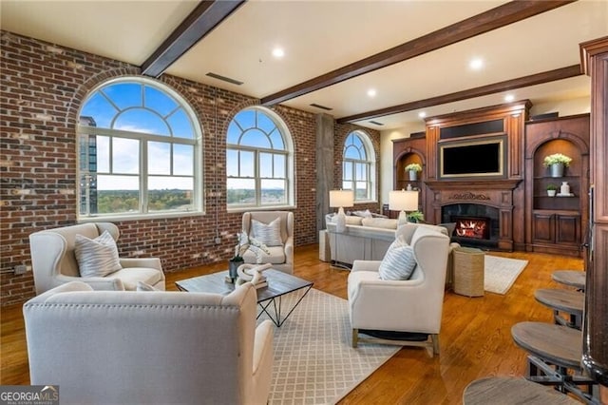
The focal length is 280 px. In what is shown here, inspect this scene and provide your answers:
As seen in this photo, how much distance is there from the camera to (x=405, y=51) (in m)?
3.38

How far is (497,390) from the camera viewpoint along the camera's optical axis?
883 mm

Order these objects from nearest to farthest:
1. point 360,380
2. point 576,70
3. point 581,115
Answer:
1. point 360,380
2. point 576,70
3. point 581,115

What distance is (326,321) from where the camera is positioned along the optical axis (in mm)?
2715

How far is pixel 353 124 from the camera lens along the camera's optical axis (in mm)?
7793

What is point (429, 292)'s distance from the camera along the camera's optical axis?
85.0 inches

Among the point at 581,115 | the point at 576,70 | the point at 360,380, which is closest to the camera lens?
the point at 360,380

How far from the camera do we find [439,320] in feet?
7.18

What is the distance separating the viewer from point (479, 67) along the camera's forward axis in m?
4.07

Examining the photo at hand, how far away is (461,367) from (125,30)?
451 cm

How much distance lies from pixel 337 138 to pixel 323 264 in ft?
12.4

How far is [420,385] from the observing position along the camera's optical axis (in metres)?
1.87

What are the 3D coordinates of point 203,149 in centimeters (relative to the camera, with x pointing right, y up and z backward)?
(-169, 89, -480)

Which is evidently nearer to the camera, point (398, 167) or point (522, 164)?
point (522, 164)

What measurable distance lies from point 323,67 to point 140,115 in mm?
2810

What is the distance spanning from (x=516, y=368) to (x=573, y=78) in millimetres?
4885

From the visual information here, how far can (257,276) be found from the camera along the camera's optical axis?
230 cm

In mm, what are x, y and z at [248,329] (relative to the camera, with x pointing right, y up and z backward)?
(-194, -442, -993)

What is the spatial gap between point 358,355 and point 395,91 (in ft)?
15.0

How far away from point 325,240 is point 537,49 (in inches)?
152

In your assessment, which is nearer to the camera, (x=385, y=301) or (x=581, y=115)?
(x=385, y=301)

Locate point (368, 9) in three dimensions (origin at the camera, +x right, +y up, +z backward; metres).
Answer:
(0.62, 1.85, -2.75)
